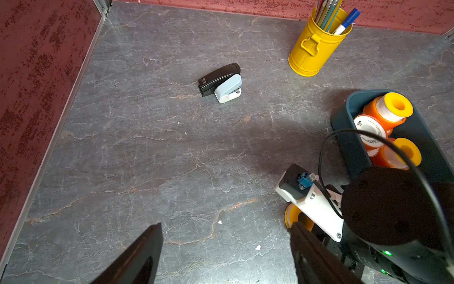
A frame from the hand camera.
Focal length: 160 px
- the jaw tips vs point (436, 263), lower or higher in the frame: higher
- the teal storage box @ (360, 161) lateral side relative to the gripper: right
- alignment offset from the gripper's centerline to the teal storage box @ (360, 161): right: 10.3in; down: 3.3in
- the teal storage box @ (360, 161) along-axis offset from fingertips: 7.7in
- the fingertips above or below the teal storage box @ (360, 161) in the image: below
